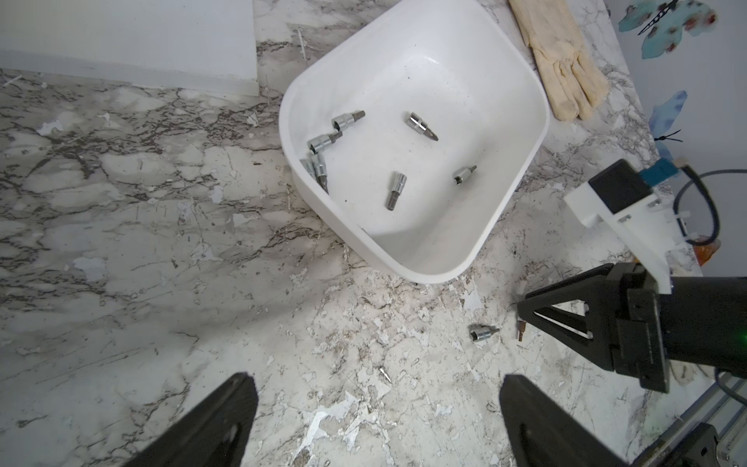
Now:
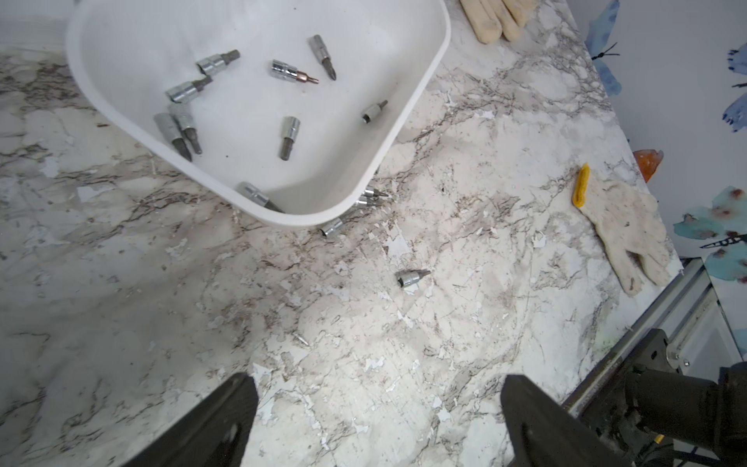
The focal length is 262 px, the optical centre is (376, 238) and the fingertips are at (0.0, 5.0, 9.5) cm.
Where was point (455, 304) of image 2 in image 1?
[517, 364]
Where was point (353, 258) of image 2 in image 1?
[434, 306]
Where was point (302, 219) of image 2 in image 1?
[427, 278]
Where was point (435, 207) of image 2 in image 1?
[506, 268]
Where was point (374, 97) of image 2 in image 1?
[464, 161]
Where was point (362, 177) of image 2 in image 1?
[473, 246]
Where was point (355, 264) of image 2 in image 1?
[435, 312]
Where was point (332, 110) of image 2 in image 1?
[430, 169]
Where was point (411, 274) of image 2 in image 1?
[483, 330]
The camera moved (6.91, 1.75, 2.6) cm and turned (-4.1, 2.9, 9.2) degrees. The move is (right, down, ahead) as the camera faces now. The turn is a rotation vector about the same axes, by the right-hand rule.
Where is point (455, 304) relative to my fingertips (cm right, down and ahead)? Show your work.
In image 1: (517, 364)
Lens distortion: small
Without the rotation = (517, 364) rotated by (4.1, -2.9, -9.2) degrees = (513, 317)
Disparity in x = 513 - 455 = 58 px
Pixels from centre = 513 - 376 = 137 px
Depth = (focal length × move right - pixels from centre × move ahead) / disparity = (262 × 6.91 - 137 × 2.6) / 58 = (1810.42 - 356.2) / 58 = 1454.22 / 58 = 25.1 cm
Right of the camera ≈ 7.5 cm
Down from the camera ≈ 5.9 cm
From the fingertips = (right, down, depth) - fingertips = (7.5, 5.9, 25.1) - (0.0, 5.0, 9.5) = (7.5, 0.9, 15.6) cm
Between the fingers? no
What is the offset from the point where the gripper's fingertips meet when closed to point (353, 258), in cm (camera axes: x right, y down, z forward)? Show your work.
In image 1: (434, 306)
Lens distortion: small
Without the rotation = (434, 306) rotated by (4.1, -2.9, -9.2) degrees = (428, 277)
Disparity in x = 428 - 353 = 75 px
Pixels from centre = 428 - 376 = 52 px
Depth = (focal length × move right - pixels from centre × move ahead) / disparity = (262 × 6.91 - 52 × 2.6) / 75 = (1810.42 - 135.2) / 75 = 1675.22 / 75 = 22.3 cm
Right of the camera = (x - centre x) × depth / focal length = (353 - 376) × 22.3 / 262 = -2.0 cm
Down from the camera = (y - centre y) × depth / focal length = (258 - 238) × 22.3 / 262 = 1.7 cm
From the fingertips = (right, down, depth) - fingertips = (-2.0, 1.7, 22.3) - (0.0, 5.0, 9.5) = (-2.0, -3.3, 12.8) cm
Between the fingers? no
